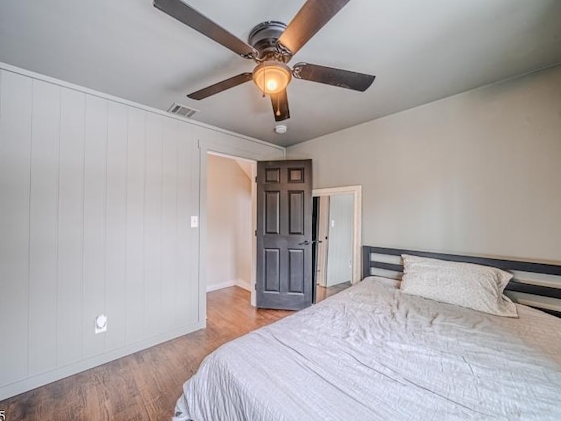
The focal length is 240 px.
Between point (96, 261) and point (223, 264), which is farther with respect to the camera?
point (223, 264)

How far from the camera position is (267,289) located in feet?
10.9

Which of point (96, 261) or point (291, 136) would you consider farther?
point (291, 136)

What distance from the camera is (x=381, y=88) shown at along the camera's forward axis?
2131 millimetres

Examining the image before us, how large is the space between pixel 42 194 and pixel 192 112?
4.86 feet

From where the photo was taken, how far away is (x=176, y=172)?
102 inches

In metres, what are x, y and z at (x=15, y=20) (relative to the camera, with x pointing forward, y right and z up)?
(1.31, -1.50, 1.07)

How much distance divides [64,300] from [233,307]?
6.40ft

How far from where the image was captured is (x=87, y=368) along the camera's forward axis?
2.02 m

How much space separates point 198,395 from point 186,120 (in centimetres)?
252

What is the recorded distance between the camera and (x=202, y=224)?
2.81 m

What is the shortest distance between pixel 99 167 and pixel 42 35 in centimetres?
97

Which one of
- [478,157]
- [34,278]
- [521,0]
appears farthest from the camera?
[478,157]

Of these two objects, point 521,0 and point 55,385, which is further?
point 55,385

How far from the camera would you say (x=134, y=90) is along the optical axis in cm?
208

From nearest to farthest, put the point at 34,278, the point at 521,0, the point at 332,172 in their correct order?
1. the point at 521,0
2. the point at 34,278
3. the point at 332,172

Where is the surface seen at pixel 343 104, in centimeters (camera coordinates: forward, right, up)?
(242, 61, 105)

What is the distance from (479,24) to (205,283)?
3141 millimetres

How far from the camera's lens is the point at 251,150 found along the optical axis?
3.35m

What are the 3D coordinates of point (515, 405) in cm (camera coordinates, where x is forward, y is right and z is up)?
(91, 85, -71)

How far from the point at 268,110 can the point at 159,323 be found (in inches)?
97.3

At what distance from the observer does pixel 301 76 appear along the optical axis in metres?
1.43

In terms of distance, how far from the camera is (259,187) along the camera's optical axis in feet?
11.1
